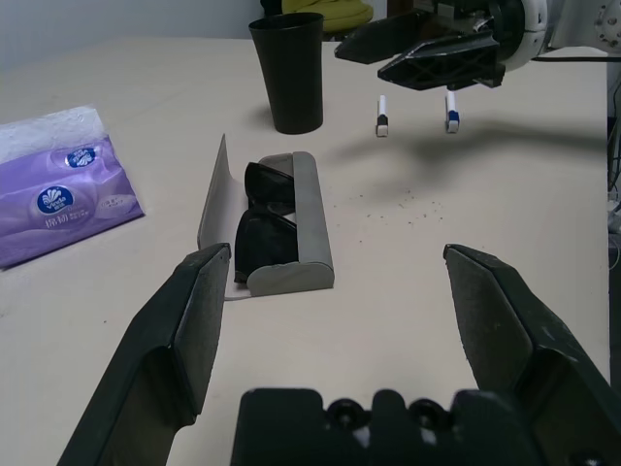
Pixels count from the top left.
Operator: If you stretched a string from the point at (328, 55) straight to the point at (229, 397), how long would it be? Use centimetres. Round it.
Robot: 67 centimetres
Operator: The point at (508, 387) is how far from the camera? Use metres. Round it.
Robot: 0.08 metres
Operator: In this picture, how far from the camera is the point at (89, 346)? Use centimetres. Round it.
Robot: 24 centimetres
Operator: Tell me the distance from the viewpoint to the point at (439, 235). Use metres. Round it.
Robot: 0.28 metres
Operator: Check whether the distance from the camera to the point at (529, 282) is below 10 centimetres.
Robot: nope
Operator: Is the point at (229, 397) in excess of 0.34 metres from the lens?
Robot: nope
